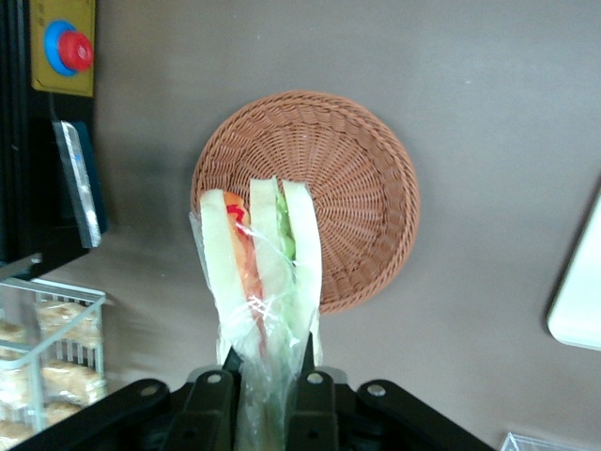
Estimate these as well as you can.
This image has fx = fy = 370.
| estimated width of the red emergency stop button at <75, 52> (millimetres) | 39 |
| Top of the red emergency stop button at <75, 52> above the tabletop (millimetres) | 91 |
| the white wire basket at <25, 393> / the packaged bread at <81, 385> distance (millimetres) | 93 |
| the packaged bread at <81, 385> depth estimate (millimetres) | 598 |
